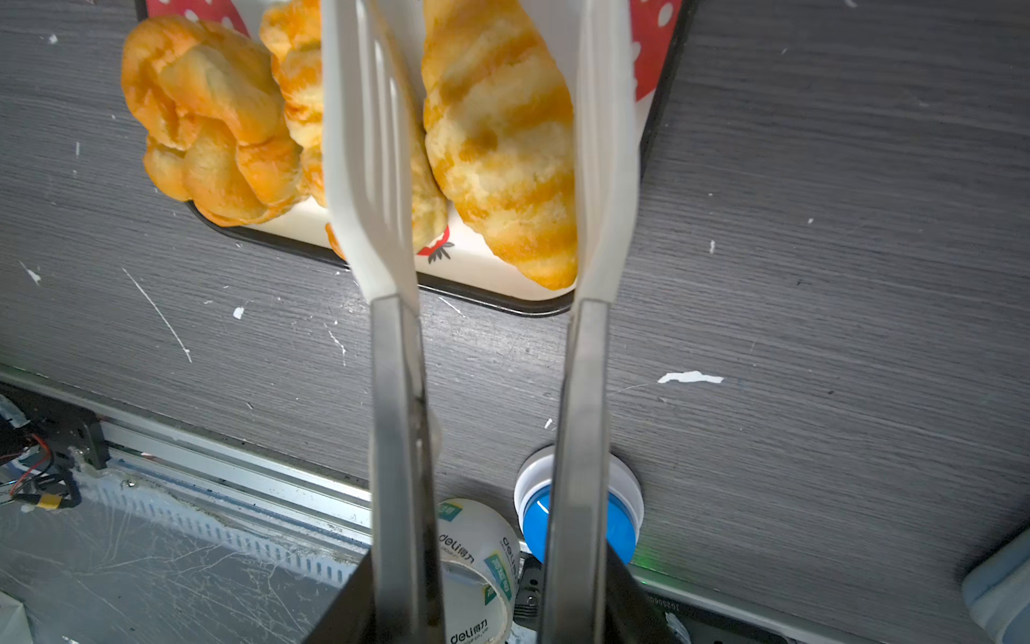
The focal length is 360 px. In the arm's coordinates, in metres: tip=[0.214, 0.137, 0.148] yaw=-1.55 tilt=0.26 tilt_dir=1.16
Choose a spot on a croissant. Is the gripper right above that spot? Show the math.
Croissant: at (497, 145)
Going straight down, the gripper lands at: (542, 331)
Error right in the picture ≈ -0.017 m
Error up in the picture ≈ 0.092 m
Picture right, in the arm's axes = (cos(yaw), sin(yaw)) = (cos(-1.55), sin(-1.55)) = (0.021, -1.000)
Picture up, in the arm's axes = (-sin(yaw), cos(yaw)) = (1.000, 0.021)
Move = error right × picture right + error up × picture up = -0.017 × (0.021, -1.000) + 0.092 × (1.000, 0.021) = (0.092, 0.019) m
Target = tip + move = (0.214, 0.137) + (0.092, 0.019) = (0.306, 0.156) m
Length of the move = √(0.092² + 0.019²) = 0.094 m
Lined up (within 0.02 m)? 0.094 ≥ 0.02, so no
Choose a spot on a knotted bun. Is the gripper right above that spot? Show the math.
Knotted bun: at (205, 122)
Going straight down, the gripper lands at: (542, 331)
Error right in the picture ≈ -0.152 m
Error up in the picture ≈ 0.104 m
Picture right, in the arm's axes = (cos(yaw), sin(yaw)) = (cos(-1.55), sin(-1.55)) = (0.021, -1.000)
Picture up, in the arm's axes = (-sin(yaw), cos(yaw)) = (1.000, 0.021)
Move = error right × picture right + error up × picture up = -0.152 × (0.021, -1.000) + 0.104 × (1.000, 0.021) = (0.101, 0.154) m
Target = tip + move = (0.214, 0.137) + (0.101, 0.154) = (0.315, 0.291) m
Length of the move = √(0.101² + 0.154²) = 0.184 m
Lined up (within 0.02 m)? 0.184 ≥ 0.02, so no
